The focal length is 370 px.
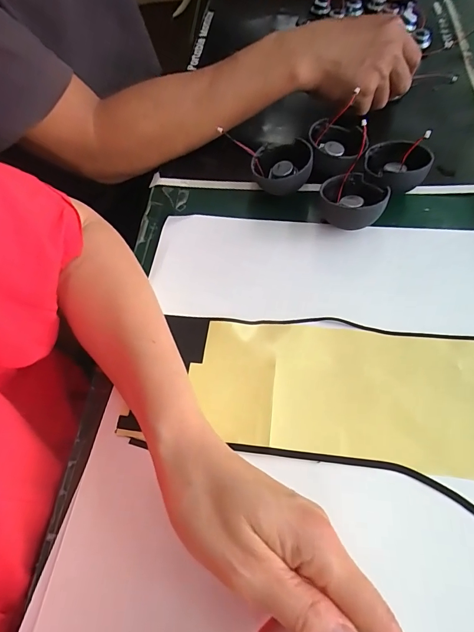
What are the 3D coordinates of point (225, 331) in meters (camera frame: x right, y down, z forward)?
(-0.010, 0.014, 0.318)

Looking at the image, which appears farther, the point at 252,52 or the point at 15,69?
the point at 252,52

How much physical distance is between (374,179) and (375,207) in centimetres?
5.5

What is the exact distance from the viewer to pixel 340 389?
11.17 inches

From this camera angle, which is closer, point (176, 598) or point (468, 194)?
point (176, 598)

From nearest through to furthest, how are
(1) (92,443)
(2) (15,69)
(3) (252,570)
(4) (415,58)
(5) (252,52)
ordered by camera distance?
(3) (252,570) < (1) (92,443) < (2) (15,69) < (5) (252,52) < (4) (415,58)

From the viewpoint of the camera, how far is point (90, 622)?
223mm

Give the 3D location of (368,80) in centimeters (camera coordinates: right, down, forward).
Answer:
(13.8, -24.6, 39.8)

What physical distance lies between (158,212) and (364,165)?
0.22m

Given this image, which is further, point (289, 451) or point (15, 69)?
point (15, 69)

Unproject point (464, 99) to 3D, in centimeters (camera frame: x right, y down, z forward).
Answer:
(28.8, -27.3, 48.2)

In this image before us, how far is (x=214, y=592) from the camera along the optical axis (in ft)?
0.74

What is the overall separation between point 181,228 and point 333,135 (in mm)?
192

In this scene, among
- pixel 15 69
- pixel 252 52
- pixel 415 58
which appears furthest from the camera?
pixel 415 58

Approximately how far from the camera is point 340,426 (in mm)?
269

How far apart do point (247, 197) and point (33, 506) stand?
337 millimetres

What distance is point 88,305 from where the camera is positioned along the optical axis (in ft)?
0.92

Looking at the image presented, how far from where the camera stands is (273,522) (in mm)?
173

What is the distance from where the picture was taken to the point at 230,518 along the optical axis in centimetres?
17.3

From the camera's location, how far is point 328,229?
373 mm

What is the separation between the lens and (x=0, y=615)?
0.22 m

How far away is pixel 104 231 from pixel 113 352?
0.11 m

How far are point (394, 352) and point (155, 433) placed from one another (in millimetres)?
199
